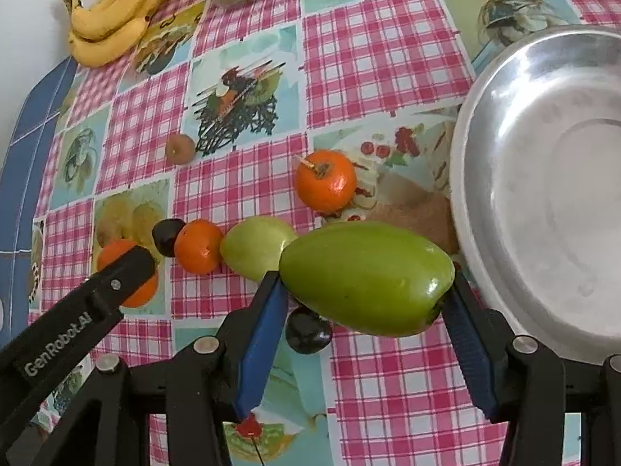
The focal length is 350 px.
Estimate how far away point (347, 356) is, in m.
0.18
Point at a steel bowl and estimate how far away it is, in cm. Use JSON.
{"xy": [604, 188], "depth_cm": 17.9}
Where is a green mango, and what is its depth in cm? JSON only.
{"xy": [374, 277], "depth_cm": 9.6}
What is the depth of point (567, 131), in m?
0.20
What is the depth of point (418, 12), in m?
0.26
